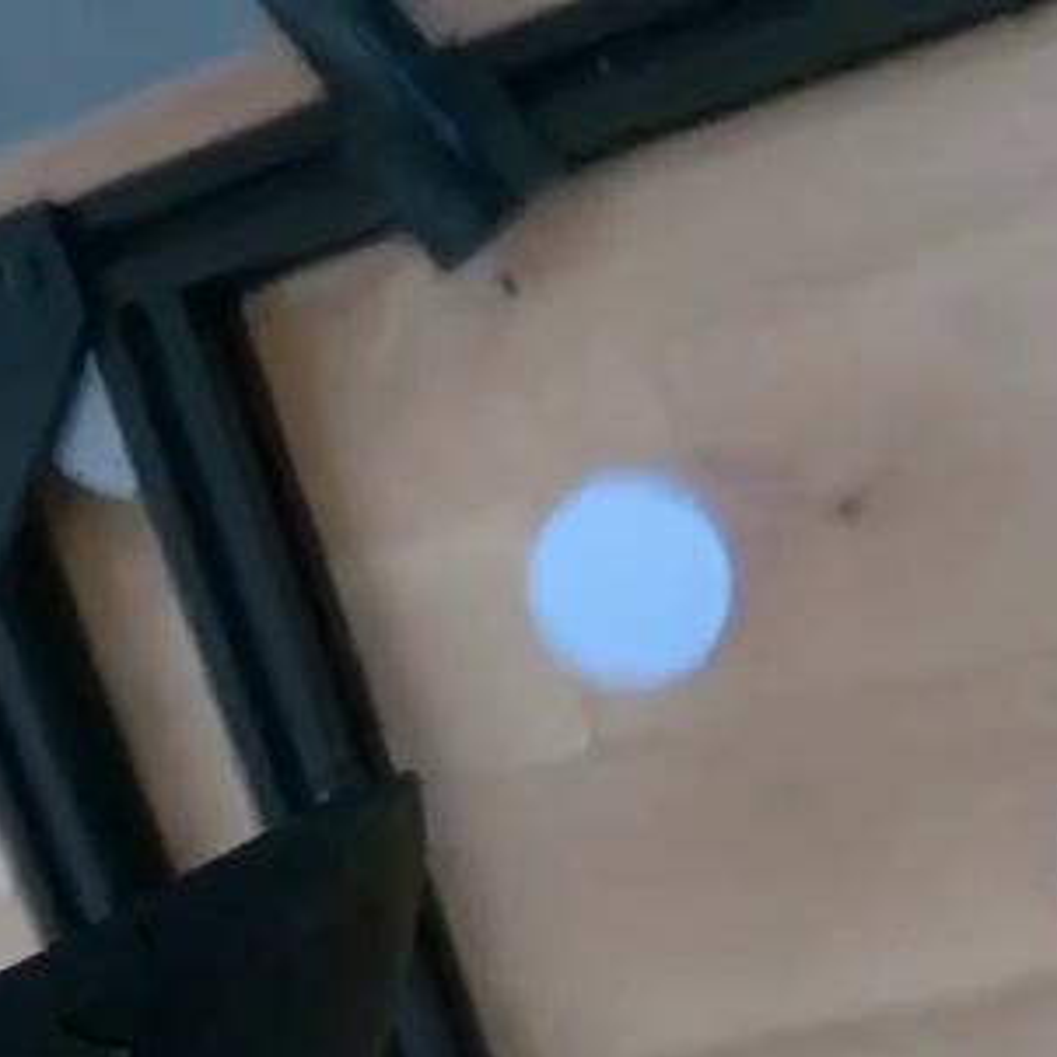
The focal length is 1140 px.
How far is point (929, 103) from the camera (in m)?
0.178
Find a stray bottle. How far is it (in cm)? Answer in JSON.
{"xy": [635, 575], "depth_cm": 14.0}
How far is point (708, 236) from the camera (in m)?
0.188
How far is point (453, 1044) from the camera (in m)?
0.219
